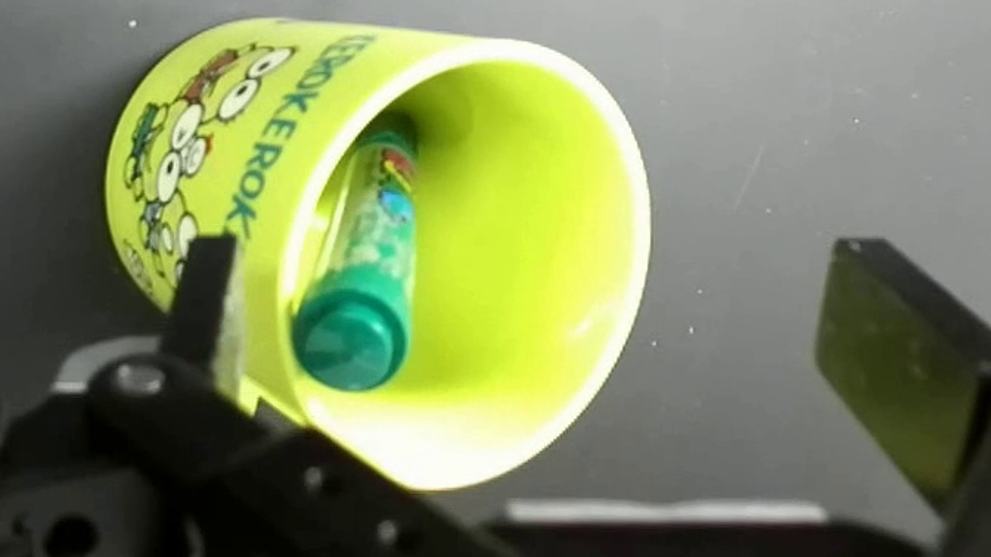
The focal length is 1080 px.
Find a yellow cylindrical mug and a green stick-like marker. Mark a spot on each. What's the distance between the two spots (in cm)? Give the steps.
Yellow cylindrical mug: at (345, 74), depth ≈ 19.2 cm
Green stick-like marker: at (367, 270), depth ≈ 18.0 cm
Difference across the image ≈ 3.4 cm
Depth difference = 19.2 − 18.0 = 1.2 cm
Straight-line distance = √(difference across the image² + depth difference²) = √(3.4² + 1.2²) = 3.6 cm
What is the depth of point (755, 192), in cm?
38.4
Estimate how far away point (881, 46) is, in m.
0.407
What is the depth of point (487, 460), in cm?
21.0
